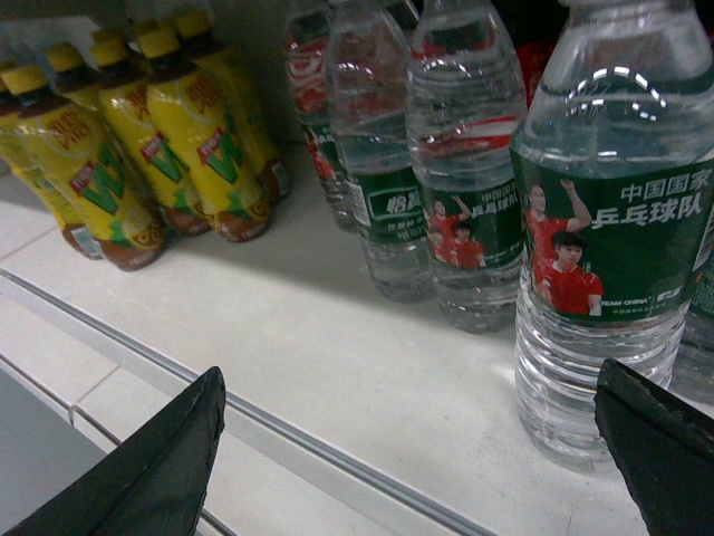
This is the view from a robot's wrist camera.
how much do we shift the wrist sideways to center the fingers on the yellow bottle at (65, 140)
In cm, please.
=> 28.0 cm left
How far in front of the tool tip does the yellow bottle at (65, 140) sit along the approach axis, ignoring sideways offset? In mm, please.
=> 319 mm
